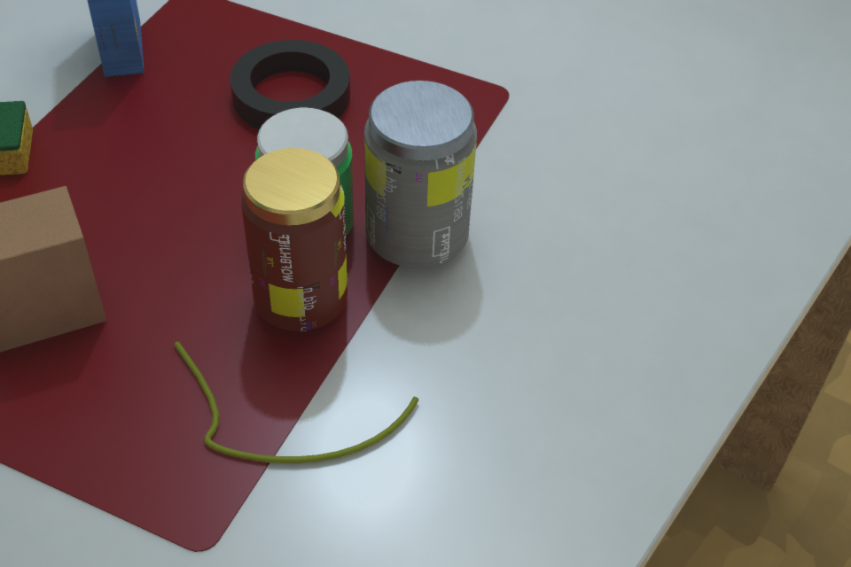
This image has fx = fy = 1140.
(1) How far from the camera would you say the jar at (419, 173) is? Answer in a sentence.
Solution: From the viewpoint of this photo, the jar at (419, 173) is 87.7cm away.
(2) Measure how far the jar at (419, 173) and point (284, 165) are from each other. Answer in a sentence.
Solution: The segment joining the jar at (419, 173) and point (284, 165) has a length of 10.5cm.
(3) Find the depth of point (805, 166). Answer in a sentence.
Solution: In camera coordinates, point (805, 166) has a depth of 106.9cm.
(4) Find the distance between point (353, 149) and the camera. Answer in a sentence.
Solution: Point (353, 149) has a depth from the camera of 106.3cm.
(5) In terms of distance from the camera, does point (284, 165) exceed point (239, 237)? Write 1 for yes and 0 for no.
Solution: 0
